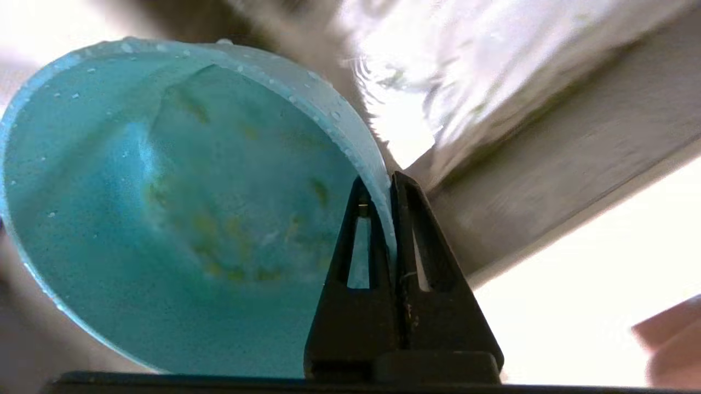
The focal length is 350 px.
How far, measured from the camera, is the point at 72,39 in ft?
0.842

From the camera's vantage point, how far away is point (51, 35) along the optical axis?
0.843 ft

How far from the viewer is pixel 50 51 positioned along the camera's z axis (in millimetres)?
261

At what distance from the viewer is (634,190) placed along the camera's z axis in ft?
0.850

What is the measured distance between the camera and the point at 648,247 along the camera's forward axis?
27.0cm
